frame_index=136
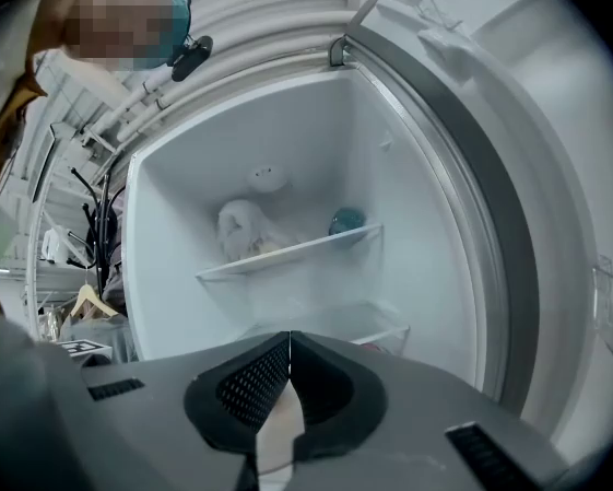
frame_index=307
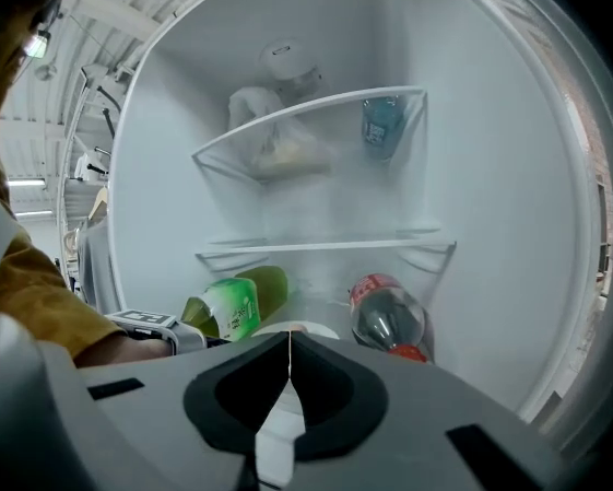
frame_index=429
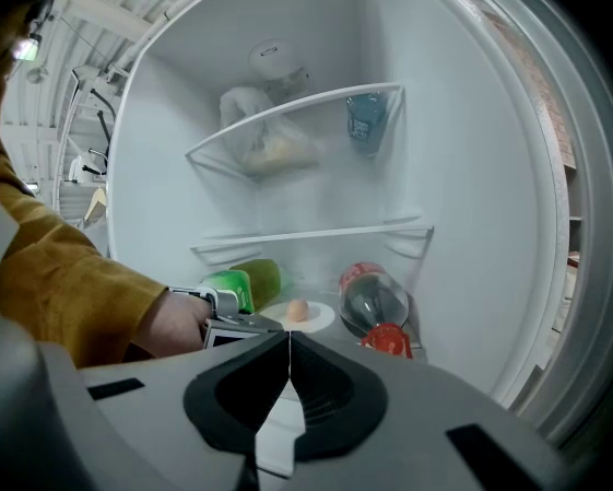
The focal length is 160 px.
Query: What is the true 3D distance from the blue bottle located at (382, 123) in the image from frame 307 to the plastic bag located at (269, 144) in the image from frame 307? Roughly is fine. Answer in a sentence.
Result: The real-world distance between the blue bottle located at (382, 123) in the image from frame 307 and the plastic bag located at (269, 144) in the image from frame 307 is approximately 27 cm.
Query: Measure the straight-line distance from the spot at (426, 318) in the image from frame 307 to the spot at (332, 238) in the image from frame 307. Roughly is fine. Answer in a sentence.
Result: A straight line from the spot at (426, 318) in the image from frame 307 to the spot at (332, 238) in the image from frame 307 would be 31 cm long.
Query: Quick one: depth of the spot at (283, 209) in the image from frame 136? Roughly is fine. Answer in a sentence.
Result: The picture puts the spot at (283, 209) in the image from frame 136 at a depth of 54 cm.
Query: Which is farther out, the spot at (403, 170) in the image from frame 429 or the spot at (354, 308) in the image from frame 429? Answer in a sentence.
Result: Ranking the spot at (403, 170) in the image from frame 429 and the spot at (354, 308) in the image from frame 429 by depth, the farther comes out as the spot at (403, 170) in the image from frame 429.
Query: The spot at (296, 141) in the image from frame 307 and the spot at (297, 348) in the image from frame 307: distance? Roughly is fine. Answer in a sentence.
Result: The spot at (296, 141) in the image from frame 307 and the spot at (297, 348) in the image from frame 307 sit about 42 cm from each other.
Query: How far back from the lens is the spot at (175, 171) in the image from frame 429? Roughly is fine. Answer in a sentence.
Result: The z-distance from the camera to the spot at (175, 171) in the image from frame 429 is 25 cm.
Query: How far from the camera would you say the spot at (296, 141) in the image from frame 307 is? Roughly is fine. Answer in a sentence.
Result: The camera is separated from the spot at (296, 141) in the image from frame 307 by 37 cm.
